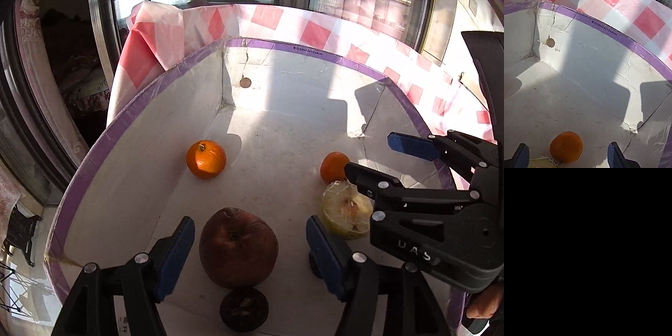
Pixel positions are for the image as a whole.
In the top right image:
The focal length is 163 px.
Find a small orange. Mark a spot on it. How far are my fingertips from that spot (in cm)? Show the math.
Where the fingertips would meet: at (570, 151), depth ~ 12.9 cm
Small orange: at (566, 146), depth ~ 17.0 cm
Forward = object depth - fingertip depth = 17.0 - 12.9 = 4.1 cm
Right of the fingertips ~ -0.4 cm
Down from the fingertips ~ 0.7 cm
Straight-line distance = sqrt(forward**2 + right**2 + down**2) = sqrt(4.1**2 + (-0.4)**2 + 0.7**2) = 4.2 cm
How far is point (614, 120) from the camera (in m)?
0.244
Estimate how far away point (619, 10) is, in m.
0.311
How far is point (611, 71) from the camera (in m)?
0.221
